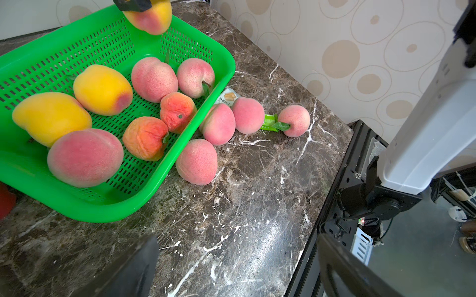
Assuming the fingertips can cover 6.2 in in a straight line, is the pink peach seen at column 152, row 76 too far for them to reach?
Yep
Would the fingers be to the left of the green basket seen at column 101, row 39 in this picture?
Nope
